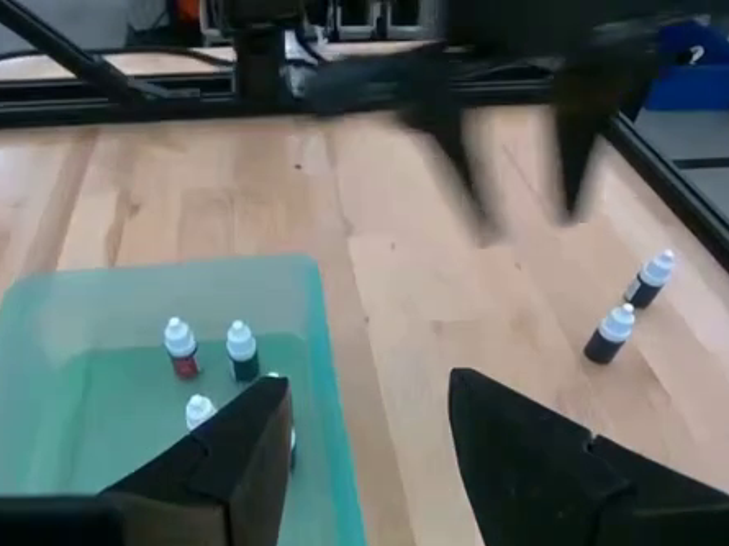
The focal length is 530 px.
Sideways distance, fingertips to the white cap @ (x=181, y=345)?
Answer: Left by 98 millimetres.
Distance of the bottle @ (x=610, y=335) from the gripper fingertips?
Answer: Approximately 294 millimetres.
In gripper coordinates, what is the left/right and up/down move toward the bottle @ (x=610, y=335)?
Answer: Right by 177 millimetres, then down by 89 millimetres.
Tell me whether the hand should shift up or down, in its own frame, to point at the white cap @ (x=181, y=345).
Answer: Down.
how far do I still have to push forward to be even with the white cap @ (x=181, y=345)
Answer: Approximately 200 millimetres.
